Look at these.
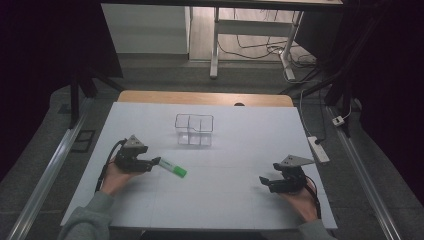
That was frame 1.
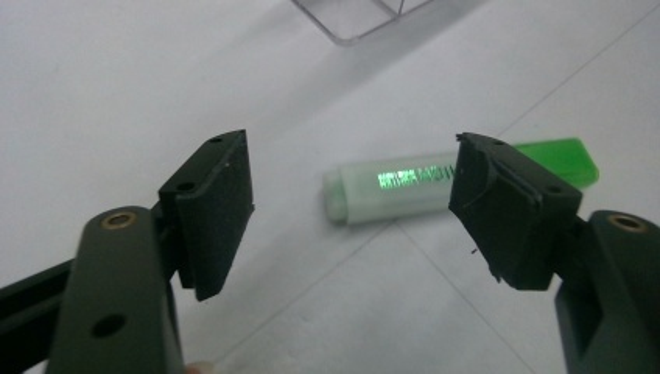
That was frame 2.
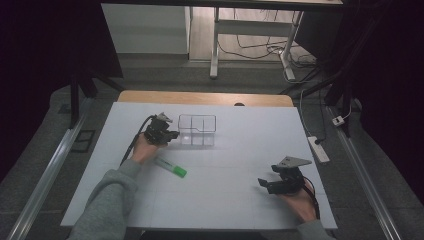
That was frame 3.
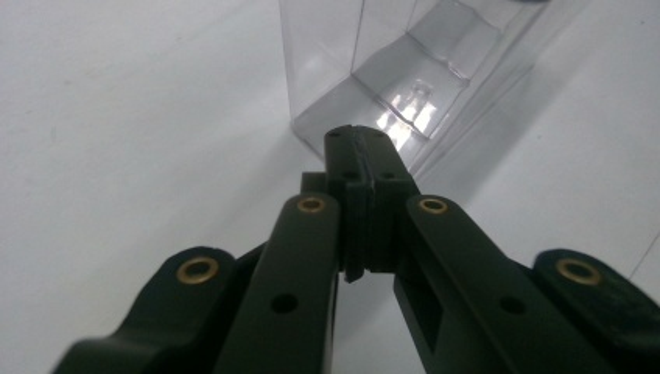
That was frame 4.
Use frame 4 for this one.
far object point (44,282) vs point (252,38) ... Point (252,38).
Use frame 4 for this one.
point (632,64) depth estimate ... 18.1 cm.
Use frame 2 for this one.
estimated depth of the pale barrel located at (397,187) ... 13.9 cm.
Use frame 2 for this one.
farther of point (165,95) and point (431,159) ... Point (165,95).
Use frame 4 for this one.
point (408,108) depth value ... 16.2 cm.
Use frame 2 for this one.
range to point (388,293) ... 13.4 cm.
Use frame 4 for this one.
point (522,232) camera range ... 14.3 cm.
